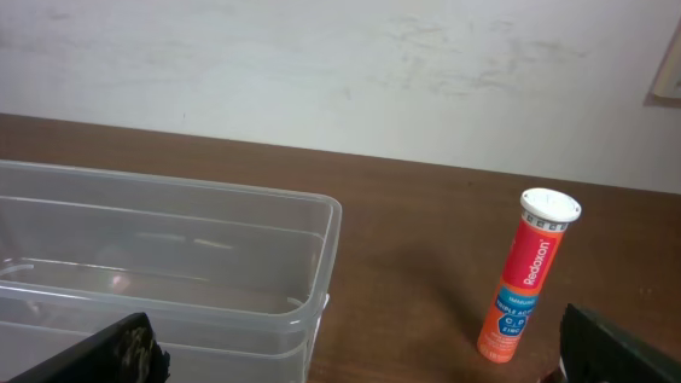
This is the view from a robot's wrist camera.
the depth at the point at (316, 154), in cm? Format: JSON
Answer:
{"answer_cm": 61.7}
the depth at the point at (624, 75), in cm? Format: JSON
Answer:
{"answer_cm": 50.5}
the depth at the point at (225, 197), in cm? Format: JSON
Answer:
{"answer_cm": 30.8}
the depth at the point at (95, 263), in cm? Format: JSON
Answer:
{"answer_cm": 35.8}
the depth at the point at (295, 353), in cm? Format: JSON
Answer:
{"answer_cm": 22.8}
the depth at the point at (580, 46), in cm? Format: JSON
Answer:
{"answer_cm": 49.8}
